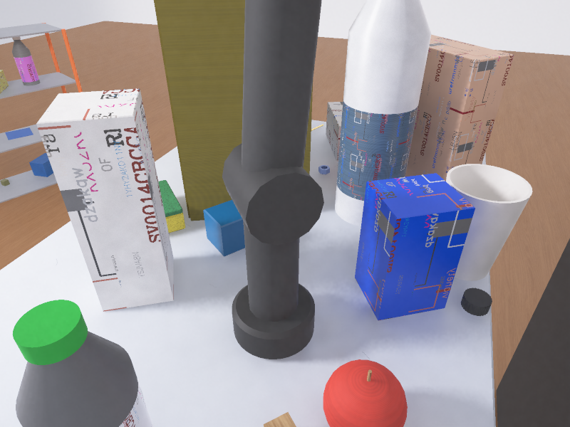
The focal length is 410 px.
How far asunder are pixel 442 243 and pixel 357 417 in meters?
0.17

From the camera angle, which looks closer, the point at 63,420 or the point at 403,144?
the point at 63,420

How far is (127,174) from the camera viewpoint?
13.62 inches

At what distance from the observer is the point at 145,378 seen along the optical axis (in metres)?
0.36

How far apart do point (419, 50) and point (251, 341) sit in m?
0.33

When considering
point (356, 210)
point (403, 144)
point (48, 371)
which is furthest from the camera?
point (356, 210)

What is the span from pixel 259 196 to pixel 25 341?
151mm

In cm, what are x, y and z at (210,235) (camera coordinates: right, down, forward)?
(-9.2, 2.7, 50.7)

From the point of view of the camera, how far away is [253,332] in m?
0.36

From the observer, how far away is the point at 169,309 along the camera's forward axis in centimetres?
42.5

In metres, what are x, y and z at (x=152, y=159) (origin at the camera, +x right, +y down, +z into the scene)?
(-0.131, -0.054, 0.409)

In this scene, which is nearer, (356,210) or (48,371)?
(48,371)

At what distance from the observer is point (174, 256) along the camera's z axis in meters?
0.49

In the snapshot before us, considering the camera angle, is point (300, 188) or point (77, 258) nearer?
point (300, 188)

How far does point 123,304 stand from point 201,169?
185mm

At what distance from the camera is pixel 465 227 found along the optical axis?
14.39 inches

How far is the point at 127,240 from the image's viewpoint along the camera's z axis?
38.1 cm

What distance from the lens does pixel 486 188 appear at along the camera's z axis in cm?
45.9

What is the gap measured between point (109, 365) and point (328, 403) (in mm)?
157

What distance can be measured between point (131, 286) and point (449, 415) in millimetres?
309

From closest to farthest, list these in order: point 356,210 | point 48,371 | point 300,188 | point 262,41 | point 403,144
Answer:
point 48,371 → point 262,41 → point 300,188 → point 403,144 → point 356,210

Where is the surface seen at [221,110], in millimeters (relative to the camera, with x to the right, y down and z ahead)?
(-73, -119, 476)

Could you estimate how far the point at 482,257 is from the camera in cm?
43.4
